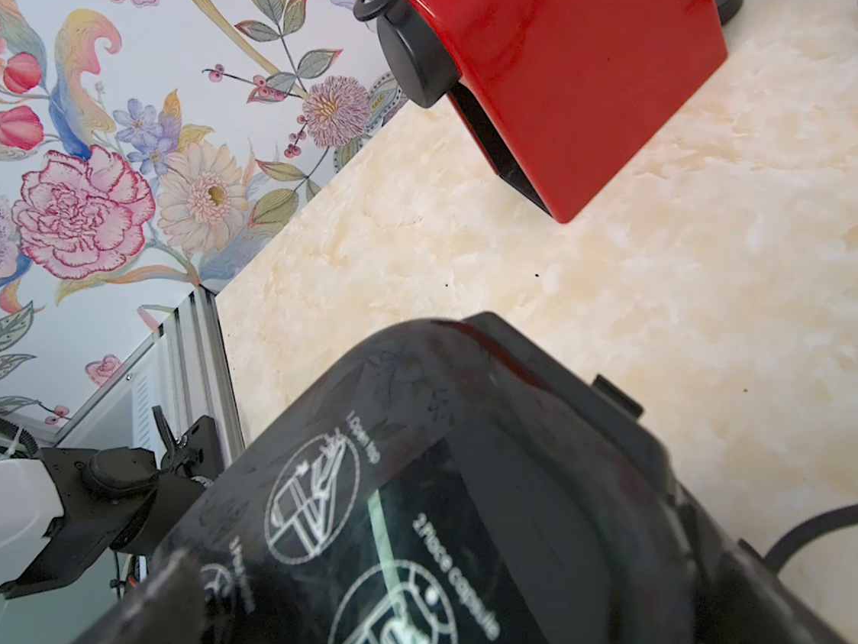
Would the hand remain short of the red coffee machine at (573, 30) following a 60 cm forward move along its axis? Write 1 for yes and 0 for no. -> 0
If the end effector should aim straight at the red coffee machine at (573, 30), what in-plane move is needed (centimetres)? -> right: 7.4, up: 8.3
